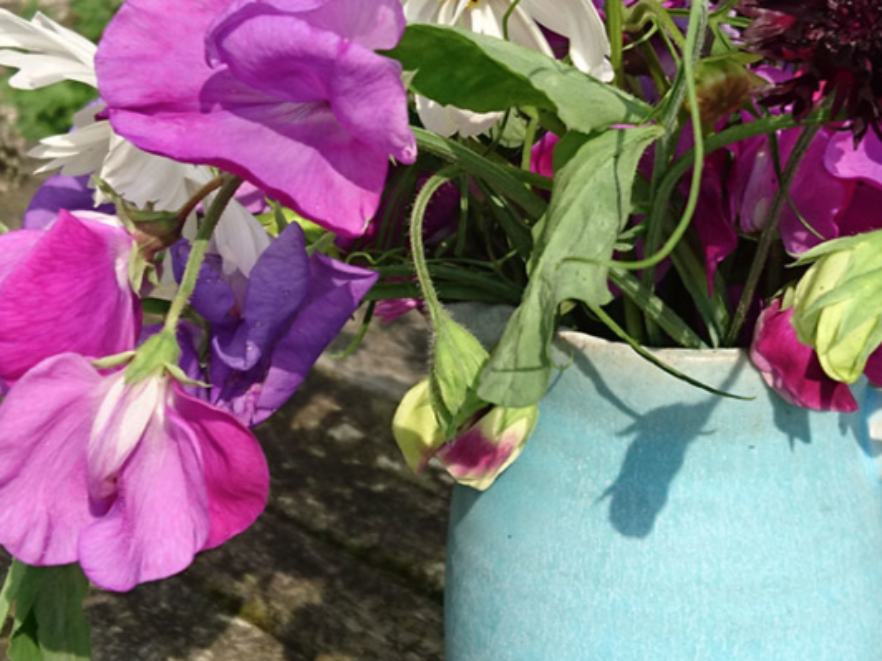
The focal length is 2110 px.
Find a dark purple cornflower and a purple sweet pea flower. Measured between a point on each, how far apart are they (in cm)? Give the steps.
Dark purple cornflower: at (854, 10), depth ~ 37.8 cm
Purple sweet pea flower: at (266, 73), depth ~ 35.8 cm
Difference in the image plane ~ 10.4 cm
Depth difference = 37.8 - 35.8 = 2.0 cm
Total distance = sqrt(difference in the image plane**2 + depth difference**2) = sqrt(10.4**2 + 2.0**2) = 10.6 cm
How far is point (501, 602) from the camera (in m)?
0.47
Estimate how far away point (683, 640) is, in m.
0.45
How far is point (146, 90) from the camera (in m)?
0.37
